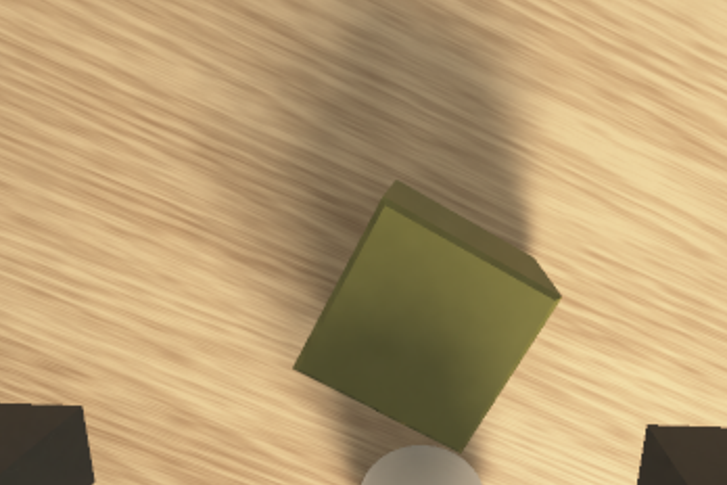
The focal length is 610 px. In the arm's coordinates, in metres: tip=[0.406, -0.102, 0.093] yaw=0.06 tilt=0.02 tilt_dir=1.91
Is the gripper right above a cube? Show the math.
Cube: pixel (429, 318)
Spot straight below the gripper: (390, 344)
Offset right in the image ≈ 0.010 m
Offset up in the image ≈ 0.007 m
Image right, in the arm's axes = (cos(yaw), sin(yaw)) = (cos(0.06), sin(0.06)) = (0.998, 0.060)
Image up, in the arm's axes = (-sin(yaw), cos(yaw)) = (-0.060, 0.998)
Move = offset right × image right + offset up × image up = 0.010 × (0.998, 0.060) + 0.007 × (-0.060, 0.998) = (0.010, 0.008) m
Target = tip + move = (0.406, -0.102) + (0.010, 0.008) = (0.416, -0.094) m
Distance to move = √(0.010² + 0.008²) = 0.013 m
Lined up (within 0.02 m)? 0.013 < 0.02, so yes
